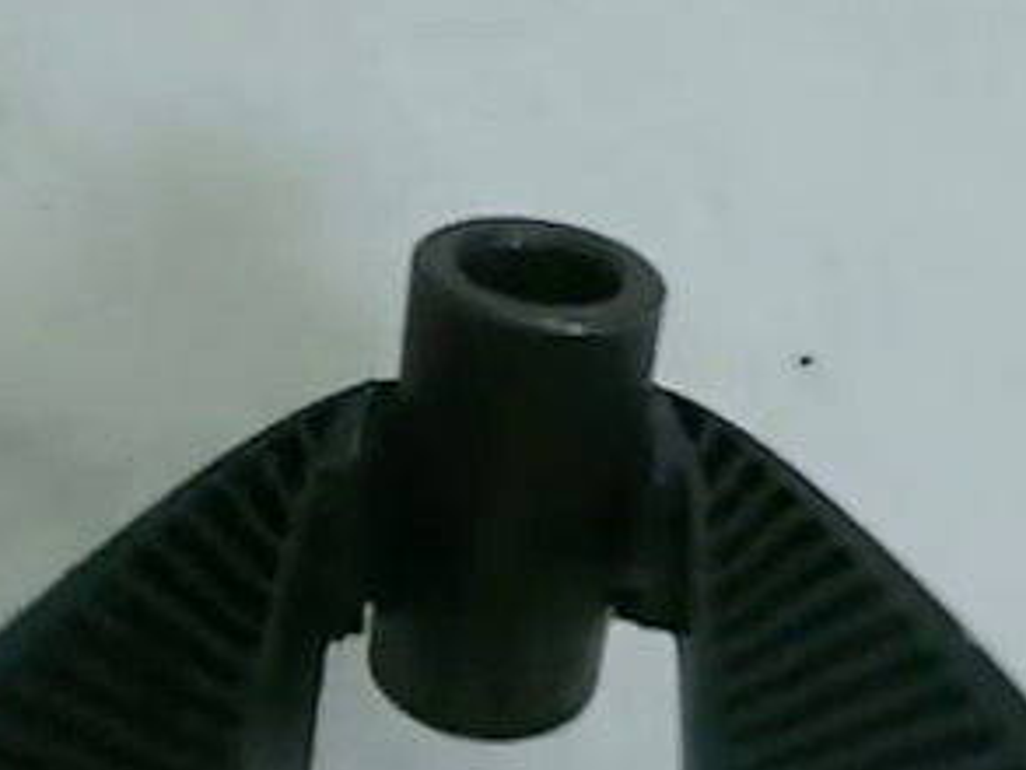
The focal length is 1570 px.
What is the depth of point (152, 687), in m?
0.094
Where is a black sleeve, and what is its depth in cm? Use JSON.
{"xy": [530, 344], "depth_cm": 11.3}
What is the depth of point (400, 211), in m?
0.167
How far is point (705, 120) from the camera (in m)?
0.173
